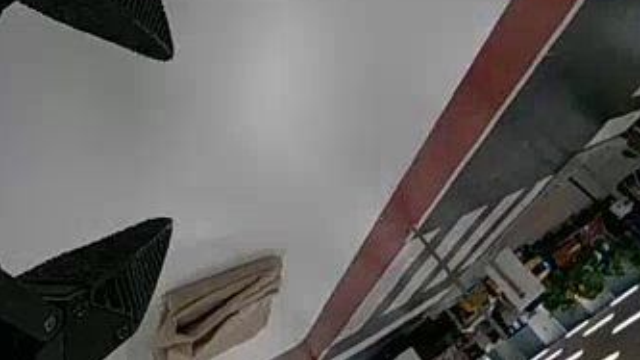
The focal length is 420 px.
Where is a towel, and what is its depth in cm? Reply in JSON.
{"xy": [225, 305], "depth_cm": 55.4}
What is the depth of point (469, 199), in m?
4.19
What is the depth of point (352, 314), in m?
4.67
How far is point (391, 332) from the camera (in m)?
6.74
